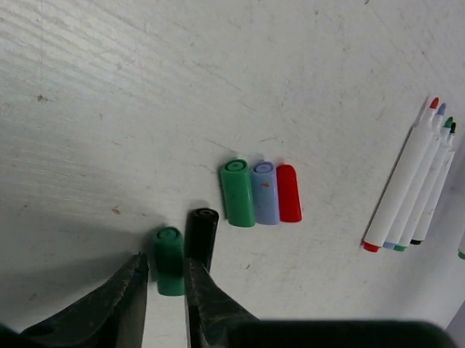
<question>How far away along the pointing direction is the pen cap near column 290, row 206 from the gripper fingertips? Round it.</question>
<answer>Close to 4 cm.</answer>
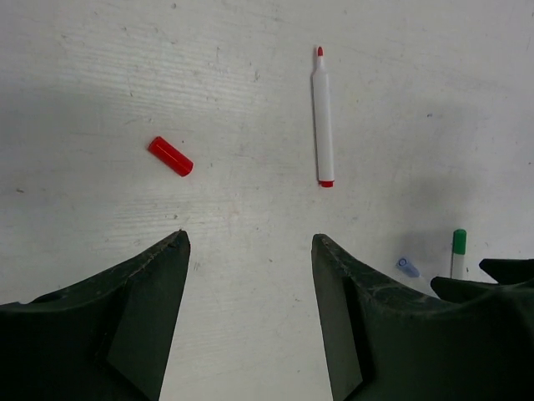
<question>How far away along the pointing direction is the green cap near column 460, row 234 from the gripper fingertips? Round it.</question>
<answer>Close to 14 cm.</answer>
